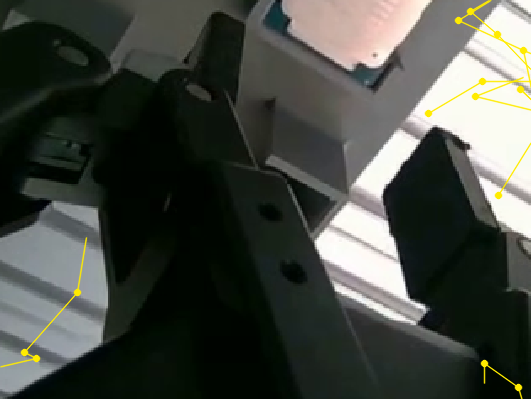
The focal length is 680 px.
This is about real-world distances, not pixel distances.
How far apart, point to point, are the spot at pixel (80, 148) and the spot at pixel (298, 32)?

About 5.6in.

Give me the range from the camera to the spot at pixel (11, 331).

13.4in or so.

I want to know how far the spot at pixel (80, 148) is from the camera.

I'd estimate 4.1in.

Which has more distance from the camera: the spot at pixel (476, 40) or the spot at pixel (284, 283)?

The spot at pixel (476, 40) is the more distant one.

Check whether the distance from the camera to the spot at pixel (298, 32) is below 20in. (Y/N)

Y

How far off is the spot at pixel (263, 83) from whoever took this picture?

I'd say 10.1in.

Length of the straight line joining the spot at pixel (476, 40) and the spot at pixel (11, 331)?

About 10.0in.

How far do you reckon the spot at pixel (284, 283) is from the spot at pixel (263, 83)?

Roughly 7.4in.

